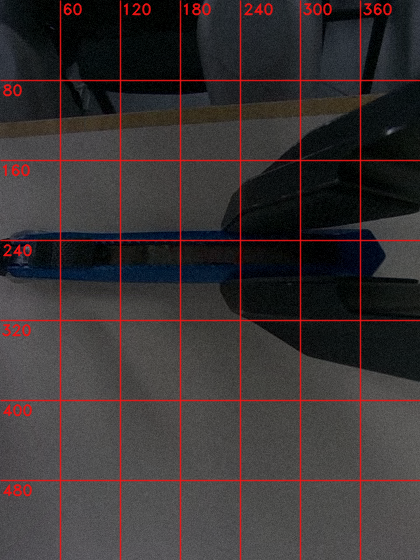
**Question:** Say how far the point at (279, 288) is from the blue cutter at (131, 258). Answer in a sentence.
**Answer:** The distance from the point at (279, 288) to the blue cutter at (131, 258) is 5.1 centimetres.

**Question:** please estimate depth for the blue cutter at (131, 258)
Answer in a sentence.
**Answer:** Seen from the camera, the blue cutter at (131, 258) lies at a depth of 10.2 centimetres.

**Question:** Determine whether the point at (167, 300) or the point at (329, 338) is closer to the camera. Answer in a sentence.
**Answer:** When the point at (167, 300) and the point at (329, 338) are compared by distance to the camera, the closer is the point at (329, 338).

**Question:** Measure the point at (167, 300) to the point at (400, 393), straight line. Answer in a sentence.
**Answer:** Measured point to point, the point at (167, 300) and the point at (400, 393) are 7.5 centimetres apart.

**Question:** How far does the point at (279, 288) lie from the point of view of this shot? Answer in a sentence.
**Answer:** Looking through the camera, the point at (279, 288) is about 6.8 centimetres away.

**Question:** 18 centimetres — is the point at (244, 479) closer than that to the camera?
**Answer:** yes

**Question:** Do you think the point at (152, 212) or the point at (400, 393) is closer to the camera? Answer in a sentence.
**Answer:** Depth-wise, of the point at (152, 212) and the point at (400, 393), the nearer is the point at (400, 393).

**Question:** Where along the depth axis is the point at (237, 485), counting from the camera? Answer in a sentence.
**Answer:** The point at (237, 485) sits 10.7 centimetres from the camera.

